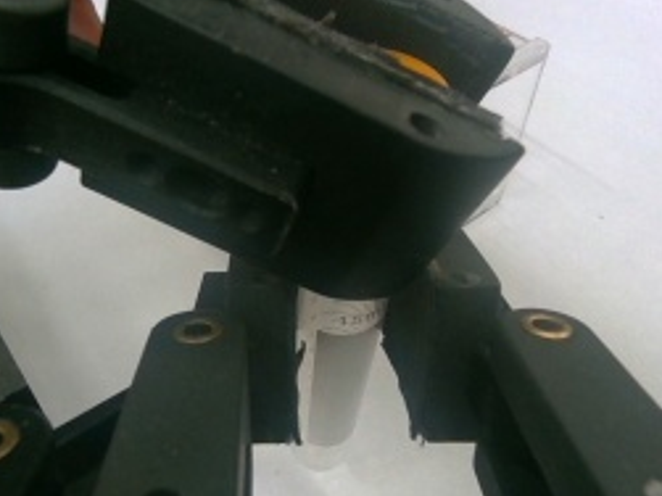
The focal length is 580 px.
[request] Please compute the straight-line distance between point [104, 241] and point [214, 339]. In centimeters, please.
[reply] Approx. 16.9 centimeters
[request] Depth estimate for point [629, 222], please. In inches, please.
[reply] Approx. 9.4 inches
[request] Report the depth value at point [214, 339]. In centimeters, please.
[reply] Approx. 7.9 centimeters
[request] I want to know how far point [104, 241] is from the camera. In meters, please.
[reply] Approx. 0.230 meters
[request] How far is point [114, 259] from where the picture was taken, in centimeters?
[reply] Approx. 22.3 centimeters
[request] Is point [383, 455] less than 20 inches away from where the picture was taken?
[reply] Yes
